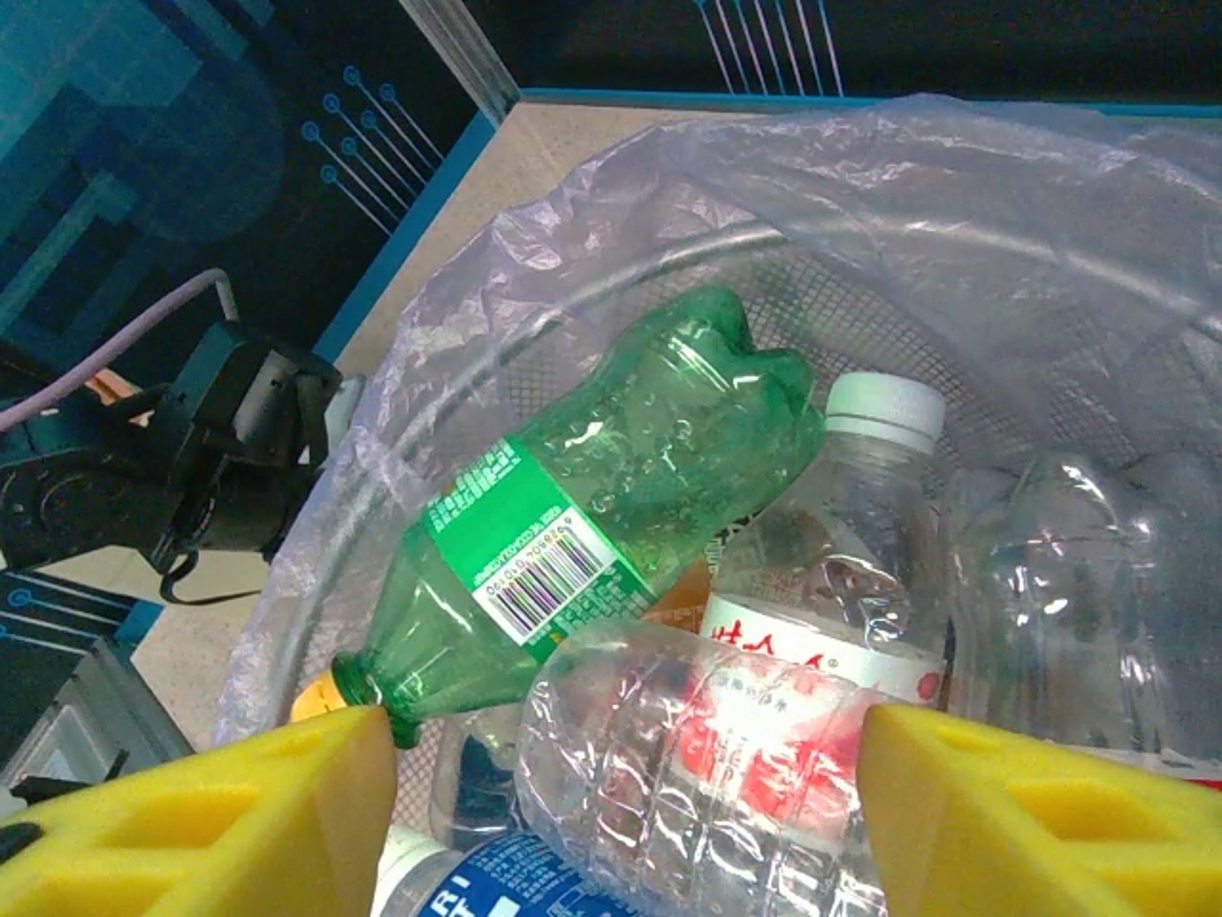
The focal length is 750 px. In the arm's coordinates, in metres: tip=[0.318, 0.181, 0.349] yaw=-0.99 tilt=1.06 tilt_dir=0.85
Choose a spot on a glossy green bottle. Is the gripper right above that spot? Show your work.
Glossy green bottle: at (611, 497)
Where the gripper would land: (788, 808)
Error right in the image ≈ -0.029 m
Error up in the image ≈ 0.068 m
Image right, in the arm's axes = (cos(yaw), sin(yaw)) = (cos(-0.99), sin(-0.99)) = (0.549, -0.836)
Image up, in the arm's axes = (-sin(yaw), cos(yaw)) = (0.836, 0.549)
Move = error right × image right + error up × image up = -0.029 × (0.549, -0.836) + 0.068 × (0.836, 0.549) = (0.041, 0.062) m
Target = tip + move = (0.318, 0.181) + (0.041, 0.062) = (0.359, 0.243) m
Length of the move = √(0.041² + 0.062²) = 0.074 m
Lined up (within 0.02 m)? 0.074 ≥ 0.02, so no
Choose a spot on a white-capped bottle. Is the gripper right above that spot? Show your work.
White-capped bottle: at (850, 518)
Where the gripper would land: (788, 808)
Error right in the image ≈ 0.021 m
Error up in the image ≈ 0.069 m
Image right, in the arm's axes = (cos(yaw), sin(yaw)) = (cos(-0.99), sin(-0.99)) = (0.549, -0.836)
Image up, in the arm's axes = (-sin(yaw), cos(yaw)) = (0.836, 0.549)
Move = error right × image right + error up × image up = 0.021 × (0.549, -0.836) + 0.069 × (0.836, 0.549) = (0.069, 0.020) m
Target = tip + move = (0.318, 0.181) + (0.069, 0.020) = (0.387, 0.201) m
Length of the move = √(0.069² + 0.020²) = 0.072 m
Lined up (within 0.02 m)? 0.072 ≥ 0.02, so no
